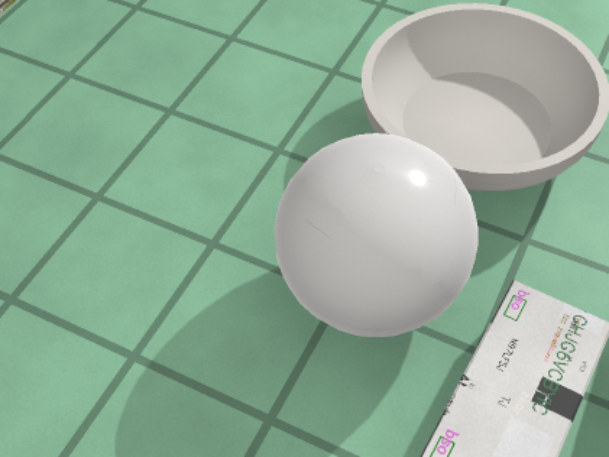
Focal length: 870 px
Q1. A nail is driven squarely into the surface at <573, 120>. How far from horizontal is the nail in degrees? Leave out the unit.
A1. 41

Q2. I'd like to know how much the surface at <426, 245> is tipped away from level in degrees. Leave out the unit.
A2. 50

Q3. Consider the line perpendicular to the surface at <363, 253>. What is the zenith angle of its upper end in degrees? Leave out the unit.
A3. 50

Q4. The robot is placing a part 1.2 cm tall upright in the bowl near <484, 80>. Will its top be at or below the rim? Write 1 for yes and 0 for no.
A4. 1

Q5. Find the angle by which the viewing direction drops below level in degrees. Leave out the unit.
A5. 53

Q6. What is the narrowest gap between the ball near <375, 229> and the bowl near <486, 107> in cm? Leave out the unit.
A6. 0.8

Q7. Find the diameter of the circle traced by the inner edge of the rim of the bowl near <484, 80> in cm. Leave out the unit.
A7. 8.7

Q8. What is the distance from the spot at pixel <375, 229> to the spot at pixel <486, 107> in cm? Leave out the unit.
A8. 12.7

